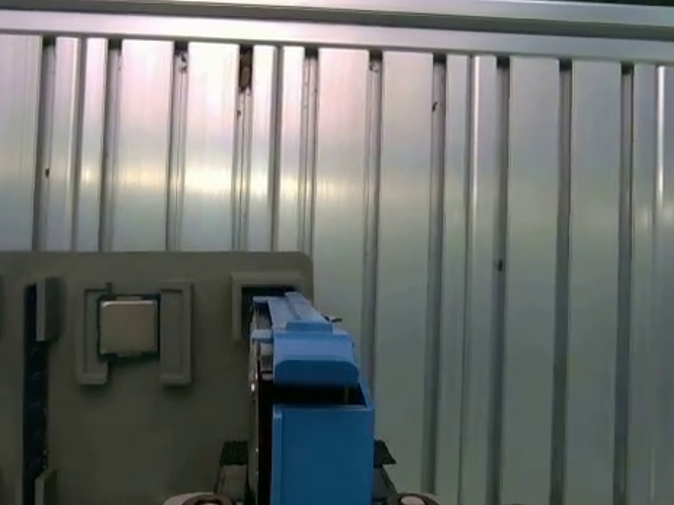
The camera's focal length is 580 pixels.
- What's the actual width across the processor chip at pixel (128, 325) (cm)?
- That'd be about 3.2 cm.
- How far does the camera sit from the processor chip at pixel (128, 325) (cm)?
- 32.6 cm or so.
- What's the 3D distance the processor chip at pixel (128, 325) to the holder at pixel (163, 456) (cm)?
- The distance is about 7.9 cm.
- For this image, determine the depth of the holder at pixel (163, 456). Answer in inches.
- Depth: 13.1 in.
